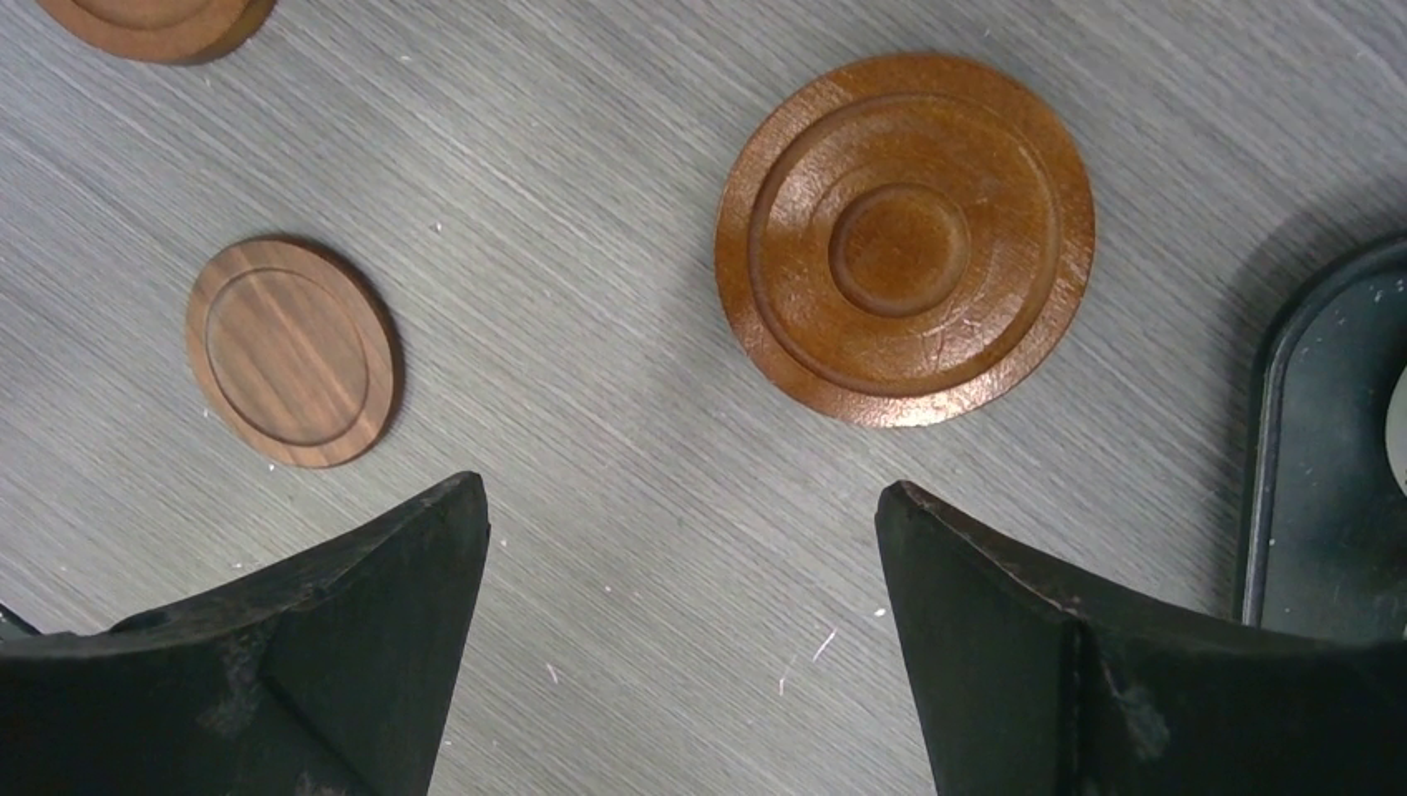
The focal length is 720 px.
- the ringed brown coaster at <906, 239> how wide
Round it. Say it as you would aloud.
- four inches
- how far is it the ringed brown coaster at <906, 239> to the black tray at <1326, 504>
Round it. Say it as you would aloud.
- six inches
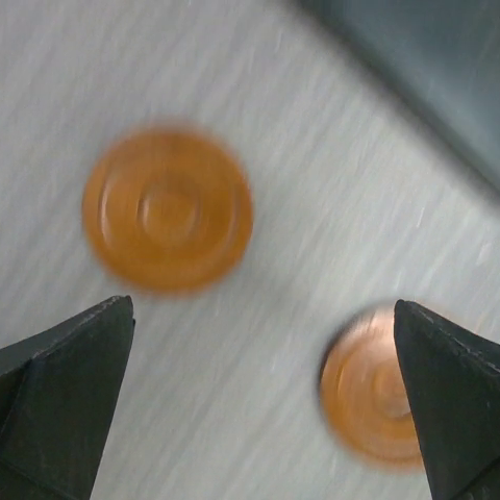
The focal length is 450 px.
- the orange-brown coaster at <167, 197> how wide
Round it. Say it as you would aloud.
- four inches
